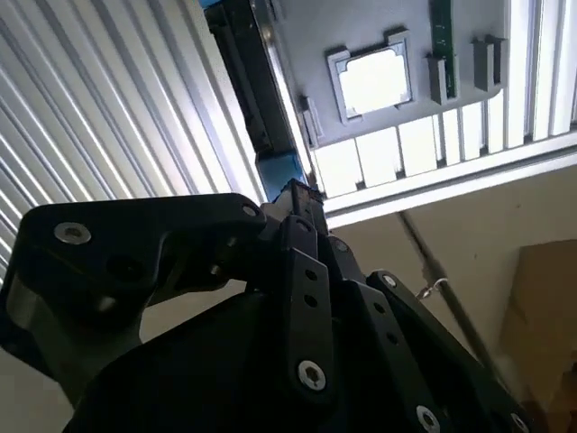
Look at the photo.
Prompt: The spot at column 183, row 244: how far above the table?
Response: about 24.0 centimetres

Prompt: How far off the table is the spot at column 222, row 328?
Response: about 26.4 centimetres

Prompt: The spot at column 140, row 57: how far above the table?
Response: about 0.0 centimetres

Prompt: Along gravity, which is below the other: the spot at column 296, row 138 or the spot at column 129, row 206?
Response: the spot at column 296, row 138

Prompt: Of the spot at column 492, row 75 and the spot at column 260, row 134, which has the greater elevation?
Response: the spot at column 260, row 134

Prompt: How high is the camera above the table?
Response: about 31.3 centimetres

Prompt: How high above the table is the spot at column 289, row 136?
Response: about 15.4 centimetres

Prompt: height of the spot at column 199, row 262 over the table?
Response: about 23.7 centimetres

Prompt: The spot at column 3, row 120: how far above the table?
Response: about 0.0 centimetres

